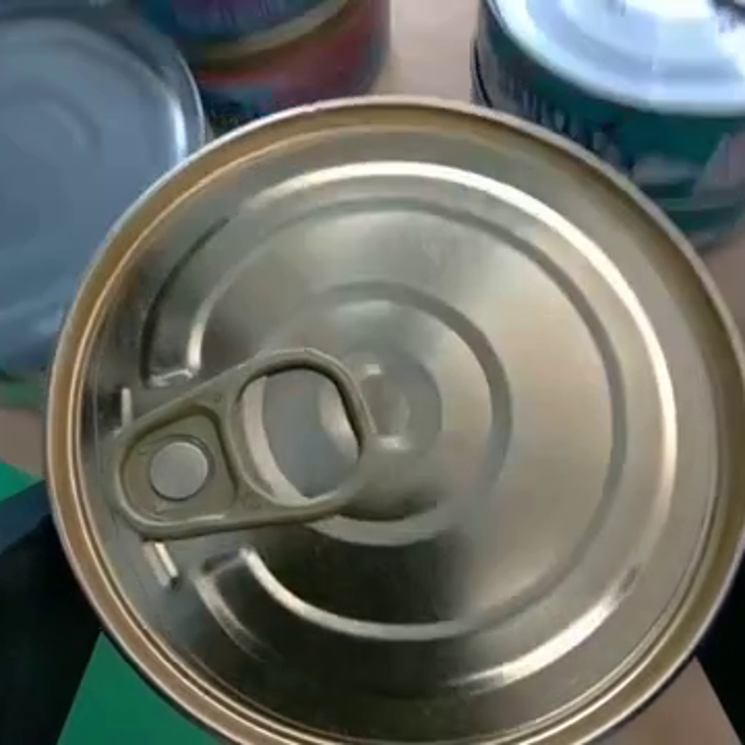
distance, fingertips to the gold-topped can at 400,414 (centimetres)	2.7
